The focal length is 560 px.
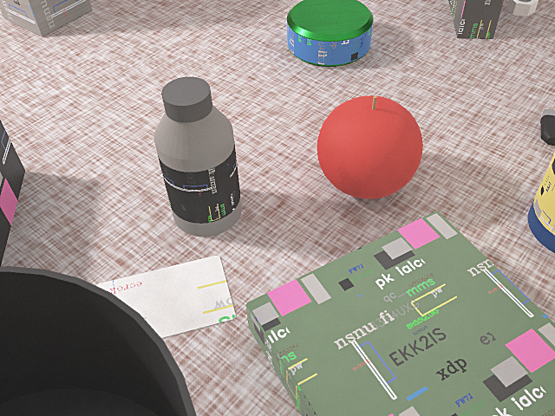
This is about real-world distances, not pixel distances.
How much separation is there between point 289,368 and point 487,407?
0.342 ft

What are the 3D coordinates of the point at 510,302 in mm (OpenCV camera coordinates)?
(137, 56, 332)

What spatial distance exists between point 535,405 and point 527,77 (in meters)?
0.344

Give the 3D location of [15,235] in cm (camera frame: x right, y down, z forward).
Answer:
(-19.4, 2.0, 41.7)

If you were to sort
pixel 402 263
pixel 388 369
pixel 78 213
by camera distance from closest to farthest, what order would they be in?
pixel 388 369, pixel 402 263, pixel 78 213

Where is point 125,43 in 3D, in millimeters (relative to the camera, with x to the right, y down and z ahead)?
(-160, -172, 592)

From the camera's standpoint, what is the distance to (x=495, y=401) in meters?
0.292

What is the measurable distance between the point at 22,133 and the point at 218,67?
19.2cm

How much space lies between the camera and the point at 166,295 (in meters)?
0.376

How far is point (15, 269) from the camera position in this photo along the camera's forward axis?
25.1 centimetres

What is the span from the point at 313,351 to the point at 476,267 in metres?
0.117

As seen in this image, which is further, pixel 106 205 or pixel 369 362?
pixel 106 205

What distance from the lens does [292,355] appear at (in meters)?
0.313

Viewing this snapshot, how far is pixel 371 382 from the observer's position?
0.301 m

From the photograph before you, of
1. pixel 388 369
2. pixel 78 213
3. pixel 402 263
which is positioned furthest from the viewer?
pixel 78 213

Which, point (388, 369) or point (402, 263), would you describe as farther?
point (402, 263)

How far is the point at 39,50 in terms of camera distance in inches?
23.16

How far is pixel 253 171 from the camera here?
45.6 cm

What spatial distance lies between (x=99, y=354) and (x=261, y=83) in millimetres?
321

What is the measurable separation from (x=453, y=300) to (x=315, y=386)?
0.099 m

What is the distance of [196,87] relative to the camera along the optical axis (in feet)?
1.147

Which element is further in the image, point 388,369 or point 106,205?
point 106,205

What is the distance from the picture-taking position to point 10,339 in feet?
0.949
